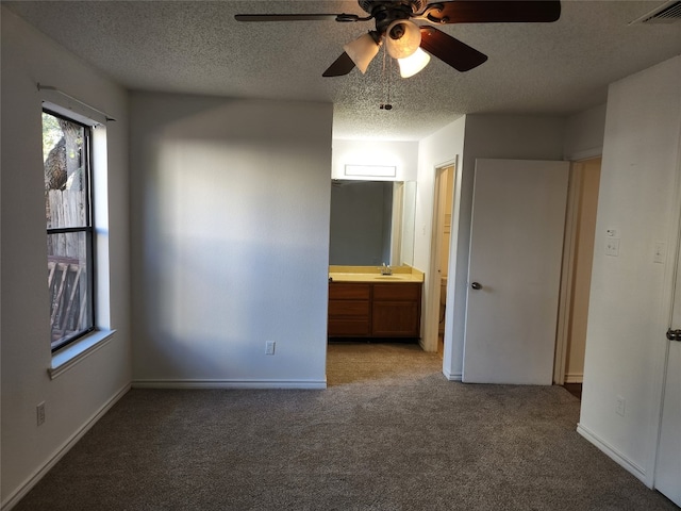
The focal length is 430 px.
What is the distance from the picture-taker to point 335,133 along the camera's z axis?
4.56 metres

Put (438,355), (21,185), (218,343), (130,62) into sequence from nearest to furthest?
(21,185)
(130,62)
(218,343)
(438,355)

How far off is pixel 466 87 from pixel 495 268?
4.92 ft

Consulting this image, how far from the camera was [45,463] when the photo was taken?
7.48 feet

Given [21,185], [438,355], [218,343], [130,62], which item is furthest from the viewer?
[438,355]

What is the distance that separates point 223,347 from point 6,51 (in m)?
2.31

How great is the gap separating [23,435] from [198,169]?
199cm

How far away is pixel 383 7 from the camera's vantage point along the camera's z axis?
1.44 meters

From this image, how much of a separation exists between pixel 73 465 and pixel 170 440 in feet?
1.66

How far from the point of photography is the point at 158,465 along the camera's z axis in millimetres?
2385

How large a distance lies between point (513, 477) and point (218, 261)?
8.02 feet

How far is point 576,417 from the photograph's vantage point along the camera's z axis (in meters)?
3.12

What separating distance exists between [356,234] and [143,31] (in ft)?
11.1

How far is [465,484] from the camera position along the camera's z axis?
2.29 m

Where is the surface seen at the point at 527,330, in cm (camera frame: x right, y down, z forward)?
(158, 64, 365)

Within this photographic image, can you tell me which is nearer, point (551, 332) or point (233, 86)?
point (233, 86)

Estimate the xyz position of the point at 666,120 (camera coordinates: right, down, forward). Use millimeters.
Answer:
(1740, -718, 2299)

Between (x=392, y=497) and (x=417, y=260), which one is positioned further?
(x=417, y=260)

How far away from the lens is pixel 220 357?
3.46 m

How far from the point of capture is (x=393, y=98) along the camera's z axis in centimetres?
311

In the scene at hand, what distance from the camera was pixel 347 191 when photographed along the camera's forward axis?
16.6 feet

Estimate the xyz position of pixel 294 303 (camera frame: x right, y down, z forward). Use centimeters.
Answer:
(-37, 39, 346)
